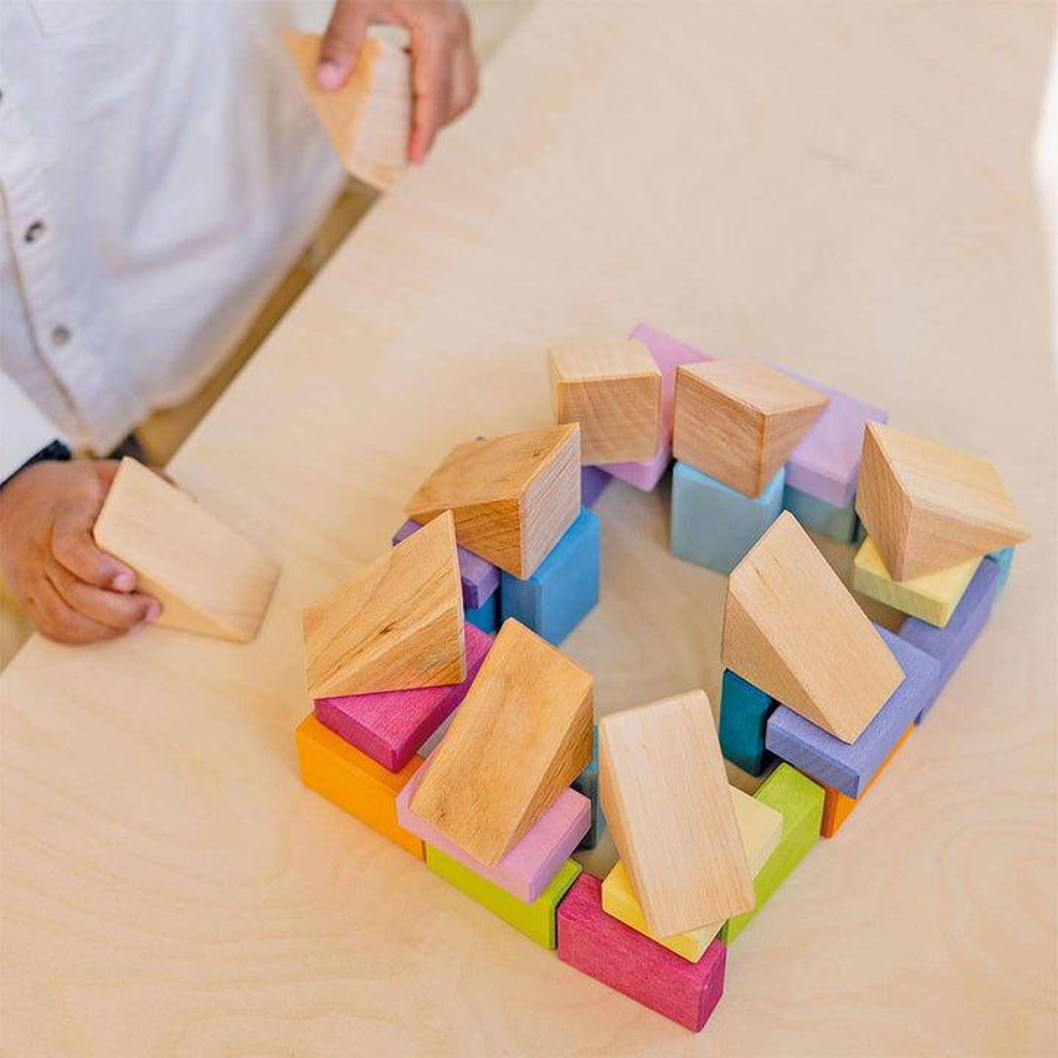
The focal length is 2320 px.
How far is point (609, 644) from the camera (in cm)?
103.3
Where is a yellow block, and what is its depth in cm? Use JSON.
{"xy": [700, 938], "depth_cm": 88.3}
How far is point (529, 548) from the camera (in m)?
0.98
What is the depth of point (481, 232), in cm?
120.9
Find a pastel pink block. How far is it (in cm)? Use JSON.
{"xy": [525, 854], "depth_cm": 91.2}
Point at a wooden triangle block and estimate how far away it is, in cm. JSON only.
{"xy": [675, 814], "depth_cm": 88.3}
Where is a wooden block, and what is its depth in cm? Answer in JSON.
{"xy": [509, 747], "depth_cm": 91.0}
